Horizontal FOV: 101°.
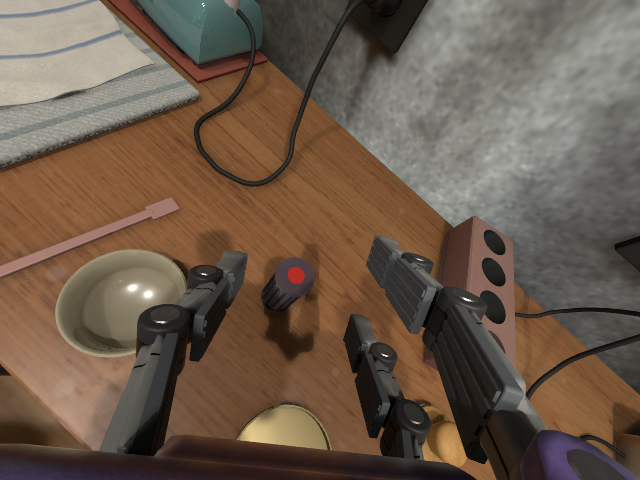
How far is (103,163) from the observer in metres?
0.26

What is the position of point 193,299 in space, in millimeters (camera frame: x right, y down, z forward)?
(-48, 23, 100)

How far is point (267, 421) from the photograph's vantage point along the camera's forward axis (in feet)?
0.70

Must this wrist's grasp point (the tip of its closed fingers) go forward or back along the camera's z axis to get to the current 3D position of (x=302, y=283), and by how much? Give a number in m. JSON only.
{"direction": "forward", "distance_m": 0.062}

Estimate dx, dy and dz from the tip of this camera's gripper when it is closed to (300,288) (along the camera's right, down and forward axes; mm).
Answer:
(-6, 8, 60)

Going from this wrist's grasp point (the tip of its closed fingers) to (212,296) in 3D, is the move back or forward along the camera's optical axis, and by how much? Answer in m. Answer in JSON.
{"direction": "back", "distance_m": 0.040}

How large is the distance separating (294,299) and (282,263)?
35 millimetres

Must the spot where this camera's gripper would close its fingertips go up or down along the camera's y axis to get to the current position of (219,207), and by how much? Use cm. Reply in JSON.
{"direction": "up", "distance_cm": 6.4}

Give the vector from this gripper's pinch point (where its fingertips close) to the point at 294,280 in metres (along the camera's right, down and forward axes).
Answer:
(-0.011, 0.002, 0.060)

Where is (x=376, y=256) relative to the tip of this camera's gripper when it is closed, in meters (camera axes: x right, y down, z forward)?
(0.040, -0.021, 0.001)

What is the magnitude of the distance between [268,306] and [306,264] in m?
0.07

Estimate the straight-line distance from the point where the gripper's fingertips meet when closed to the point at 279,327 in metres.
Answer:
0.12

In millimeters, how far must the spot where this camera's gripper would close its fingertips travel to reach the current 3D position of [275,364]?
126

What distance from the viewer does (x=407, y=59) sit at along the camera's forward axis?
0.33 m

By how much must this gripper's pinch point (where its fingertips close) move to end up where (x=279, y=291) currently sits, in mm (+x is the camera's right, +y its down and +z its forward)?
(-23, 12, 67)

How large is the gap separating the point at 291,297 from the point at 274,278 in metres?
0.02

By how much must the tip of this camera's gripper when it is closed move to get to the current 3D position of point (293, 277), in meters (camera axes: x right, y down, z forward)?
(-0.012, 0.000, 0.061)

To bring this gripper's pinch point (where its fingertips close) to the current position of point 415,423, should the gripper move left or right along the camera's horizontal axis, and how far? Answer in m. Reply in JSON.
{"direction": "right", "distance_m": 0.046}

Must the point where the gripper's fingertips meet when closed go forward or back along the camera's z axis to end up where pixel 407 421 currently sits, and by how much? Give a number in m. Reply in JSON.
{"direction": "back", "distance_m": 0.042}

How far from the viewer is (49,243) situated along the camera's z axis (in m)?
0.21
